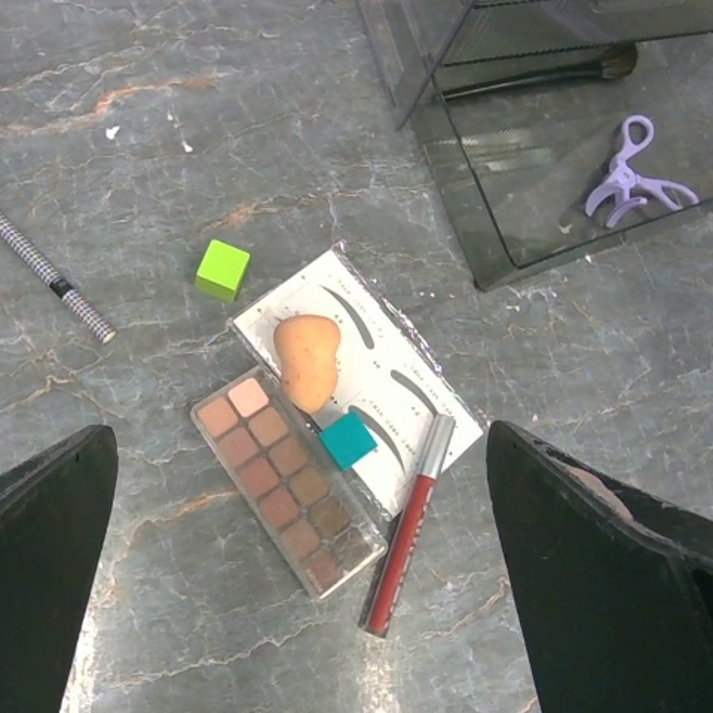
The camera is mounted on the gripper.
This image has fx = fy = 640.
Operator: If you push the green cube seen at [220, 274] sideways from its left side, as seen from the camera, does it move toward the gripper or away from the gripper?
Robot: toward the gripper
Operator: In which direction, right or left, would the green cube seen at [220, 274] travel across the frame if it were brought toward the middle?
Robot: right
